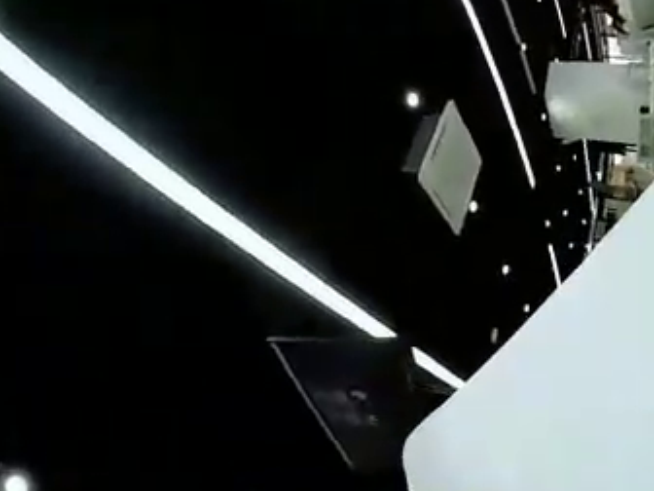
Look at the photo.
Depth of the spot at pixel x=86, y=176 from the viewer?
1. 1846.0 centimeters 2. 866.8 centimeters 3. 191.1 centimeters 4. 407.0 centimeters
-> 3.
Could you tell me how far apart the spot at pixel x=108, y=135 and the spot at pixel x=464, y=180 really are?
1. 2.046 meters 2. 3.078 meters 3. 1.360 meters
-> 2.
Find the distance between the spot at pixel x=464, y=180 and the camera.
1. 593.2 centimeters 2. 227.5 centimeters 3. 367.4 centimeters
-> 3.
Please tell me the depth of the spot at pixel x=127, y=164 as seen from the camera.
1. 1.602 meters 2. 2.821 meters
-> 1.
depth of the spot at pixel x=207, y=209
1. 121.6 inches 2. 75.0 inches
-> 2.
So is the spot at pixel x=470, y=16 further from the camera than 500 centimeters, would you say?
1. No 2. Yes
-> 1.
